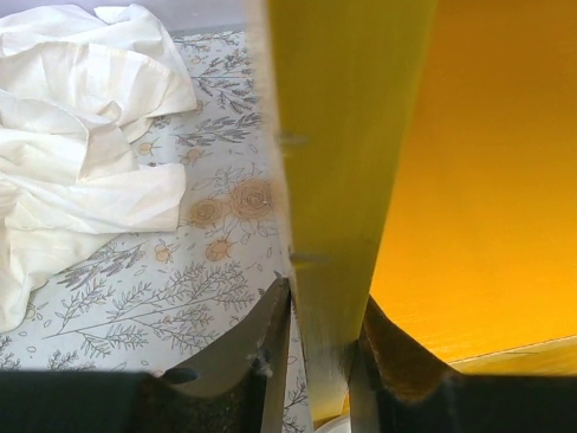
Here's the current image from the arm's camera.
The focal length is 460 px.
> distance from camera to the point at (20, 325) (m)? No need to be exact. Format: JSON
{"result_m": 0.36}
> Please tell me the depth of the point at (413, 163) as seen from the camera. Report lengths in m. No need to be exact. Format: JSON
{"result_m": 0.18}
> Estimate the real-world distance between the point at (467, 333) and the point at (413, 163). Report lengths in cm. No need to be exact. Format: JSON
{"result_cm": 7}
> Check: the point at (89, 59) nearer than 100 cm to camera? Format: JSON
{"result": true}
